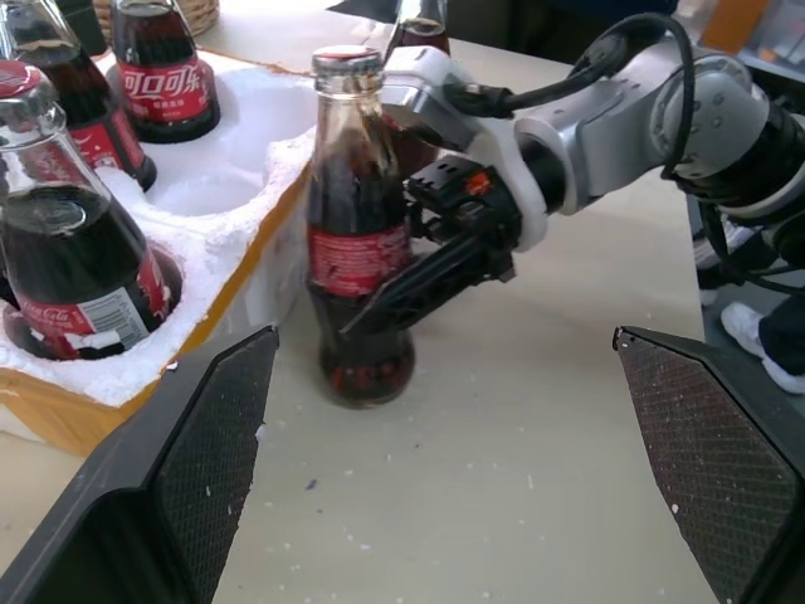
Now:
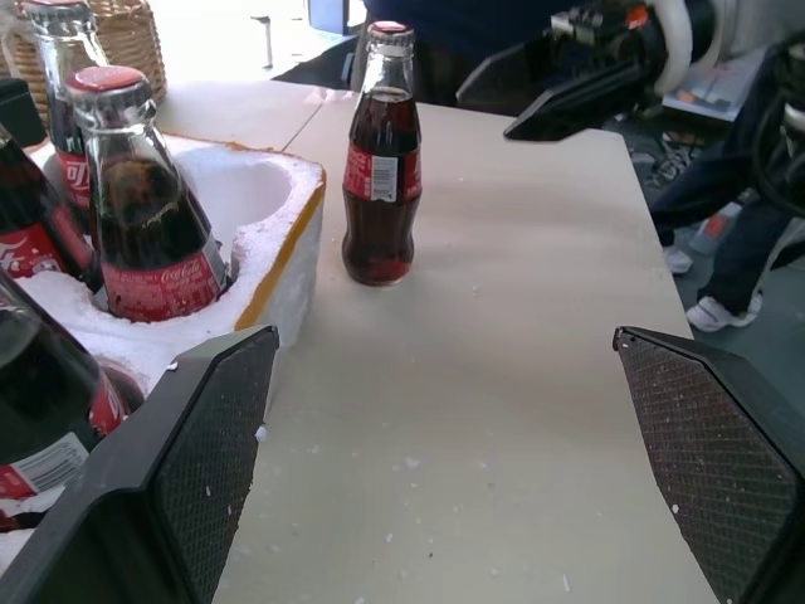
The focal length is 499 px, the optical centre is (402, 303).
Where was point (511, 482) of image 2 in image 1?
[496, 394]
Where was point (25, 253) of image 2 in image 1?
[90, 149]
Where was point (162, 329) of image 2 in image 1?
[199, 222]
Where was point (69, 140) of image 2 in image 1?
[128, 51]
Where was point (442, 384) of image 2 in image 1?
[446, 306]
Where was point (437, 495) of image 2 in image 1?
[427, 397]
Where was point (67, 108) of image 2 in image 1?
[127, 21]
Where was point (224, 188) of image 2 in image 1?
[263, 107]
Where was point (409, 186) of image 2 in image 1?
hidden
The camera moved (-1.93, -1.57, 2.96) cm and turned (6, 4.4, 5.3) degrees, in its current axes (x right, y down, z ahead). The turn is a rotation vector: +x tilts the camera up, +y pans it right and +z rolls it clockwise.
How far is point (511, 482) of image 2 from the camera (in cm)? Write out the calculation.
Same point in image 1: (496, 394)
Lens distortion: small
Without the rotation = (496, 394) rotated by (-6, -4.4, -5.3) degrees = (469, 440)
Parallax in x = 469 - 511 = -42 px
Pixels from centre = 469 - 402 = 67 px
Depth = (focal length × move right - pixels from centre × move ahead) / parallax = (499 × (-1.93) - 67 × 2.96) / (-42) = (-963.07 - 198.32) / (-42) = -1161.39 / (-42) = 27.7 cm
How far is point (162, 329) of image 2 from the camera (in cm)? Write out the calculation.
Same point in image 1: (199, 222)
Lens distortion: small
Without the rotation = (199, 222) rotated by (-6, -4.4, -5.3) degrees = (151, 294)
Parallax in y = 294 - 329 = -35 px
Pixels from centre = 294 - 303 = -9 px
Depth = (focal length × move down - pixels from centre × move ahead) / parallax = (499 × (-1.57) - (-9) × 2.96) / (-35) = (-783.43 - (-26.64)) / (-35) = -756.79 / (-35) = 21.6 cm
